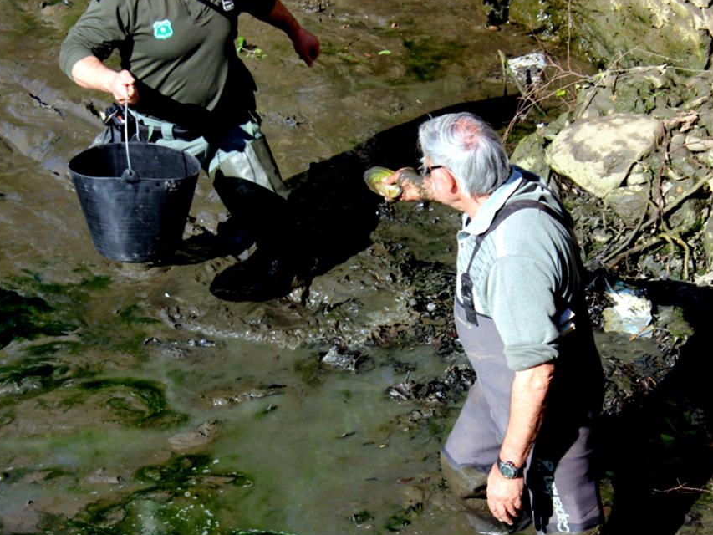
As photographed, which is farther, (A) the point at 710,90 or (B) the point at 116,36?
(A) the point at 710,90

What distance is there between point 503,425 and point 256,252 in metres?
2.82

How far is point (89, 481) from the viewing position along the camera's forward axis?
4.47m

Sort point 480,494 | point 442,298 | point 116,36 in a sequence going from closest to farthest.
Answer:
point 480,494, point 116,36, point 442,298

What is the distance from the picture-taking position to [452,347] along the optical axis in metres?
5.42

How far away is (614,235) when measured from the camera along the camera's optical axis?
6.23 meters

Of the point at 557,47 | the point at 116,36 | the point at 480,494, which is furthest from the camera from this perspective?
the point at 557,47

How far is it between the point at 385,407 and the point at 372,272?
124cm

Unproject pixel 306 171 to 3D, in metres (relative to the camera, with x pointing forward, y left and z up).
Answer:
(6.98, 0.38, 0.73)

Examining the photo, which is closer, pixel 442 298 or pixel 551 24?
pixel 442 298

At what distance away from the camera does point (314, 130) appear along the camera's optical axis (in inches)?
292

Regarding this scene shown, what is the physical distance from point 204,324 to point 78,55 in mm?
1774

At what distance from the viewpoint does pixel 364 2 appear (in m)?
9.18

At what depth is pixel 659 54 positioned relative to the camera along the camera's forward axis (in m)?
7.22

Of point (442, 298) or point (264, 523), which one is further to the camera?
point (442, 298)

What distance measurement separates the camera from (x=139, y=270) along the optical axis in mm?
6071

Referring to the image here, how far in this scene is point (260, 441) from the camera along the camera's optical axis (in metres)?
4.80

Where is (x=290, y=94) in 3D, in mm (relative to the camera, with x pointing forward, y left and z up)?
(7818, 567, 1483)

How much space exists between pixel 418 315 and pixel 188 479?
72.4 inches

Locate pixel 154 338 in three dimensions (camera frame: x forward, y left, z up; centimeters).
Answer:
(551, 122, -43)

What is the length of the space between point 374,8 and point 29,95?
11.3 feet

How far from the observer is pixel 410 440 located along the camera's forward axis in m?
4.81

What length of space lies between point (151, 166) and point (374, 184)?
1835 millimetres
